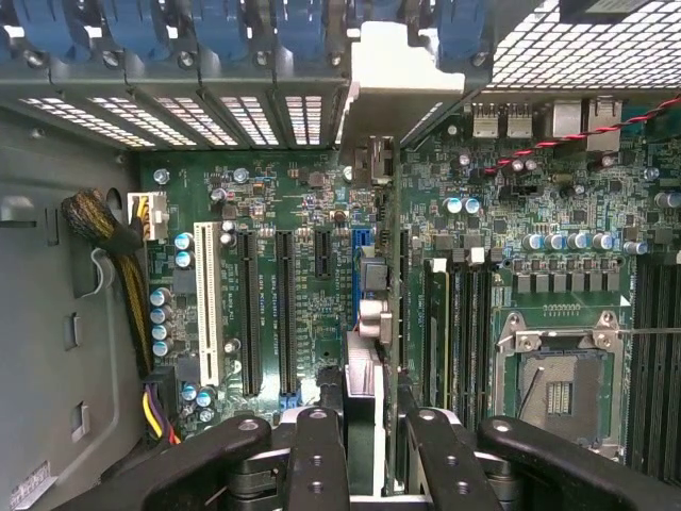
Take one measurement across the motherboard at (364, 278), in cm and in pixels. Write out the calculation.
True span: about 27.6 cm
Opposite edges: (147, 266), (635, 293)
Apparent span = sqrt((635 - 147)^2 + (293 - 266)^2) = 489 px
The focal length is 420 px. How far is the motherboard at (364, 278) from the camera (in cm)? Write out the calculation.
Depth = focal length * true span / apparent span = 420 * 27.6 / 489 = 23.7 cm
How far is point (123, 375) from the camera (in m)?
0.210
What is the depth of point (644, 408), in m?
0.246
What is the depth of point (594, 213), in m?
0.235
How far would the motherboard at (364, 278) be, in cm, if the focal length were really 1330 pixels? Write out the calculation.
Depth = focal length * true span / apparent span = 1330 * 27.6 / 489 = 75.1 cm
